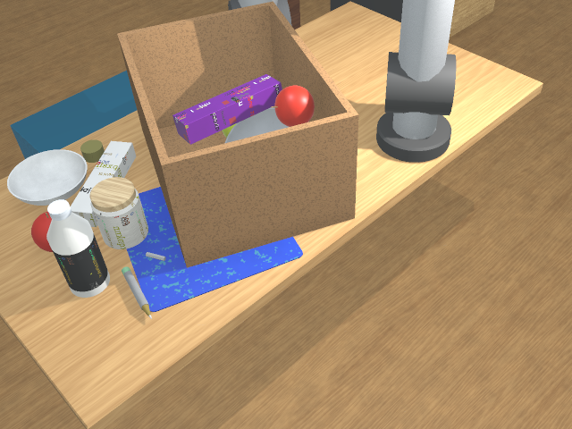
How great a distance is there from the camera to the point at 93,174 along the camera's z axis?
1165mm

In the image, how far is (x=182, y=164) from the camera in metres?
0.89

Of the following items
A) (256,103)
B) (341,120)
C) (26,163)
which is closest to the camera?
(341,120)

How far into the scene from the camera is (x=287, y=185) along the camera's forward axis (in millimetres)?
991

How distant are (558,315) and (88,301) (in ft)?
5.31

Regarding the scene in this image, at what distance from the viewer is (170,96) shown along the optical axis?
4.152 ft

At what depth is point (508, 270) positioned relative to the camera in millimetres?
2209

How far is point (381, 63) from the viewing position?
1450 mm

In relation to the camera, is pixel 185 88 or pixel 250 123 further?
pixel 185 88

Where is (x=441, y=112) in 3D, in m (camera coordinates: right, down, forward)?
(0.280, -0.185, 1.136)

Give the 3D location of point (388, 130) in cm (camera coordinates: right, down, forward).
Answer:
(19.7, -16.1, 121.5)

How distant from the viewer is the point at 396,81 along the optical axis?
1.11 meters

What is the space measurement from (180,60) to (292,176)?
397 millimetres

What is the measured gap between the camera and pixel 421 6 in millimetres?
1002

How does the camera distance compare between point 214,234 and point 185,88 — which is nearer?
point 214,234

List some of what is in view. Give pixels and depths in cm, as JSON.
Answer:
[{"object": "box", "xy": [105, 168], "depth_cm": 117.6}, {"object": "jar", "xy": [119, 213], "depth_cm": 101.4}, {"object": "marker", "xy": [136, 290], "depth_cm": 99.2}, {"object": "bottle", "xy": [76, 251], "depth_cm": 93.6}]

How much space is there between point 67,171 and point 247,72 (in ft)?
1.32

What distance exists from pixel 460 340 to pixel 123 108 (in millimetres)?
1536
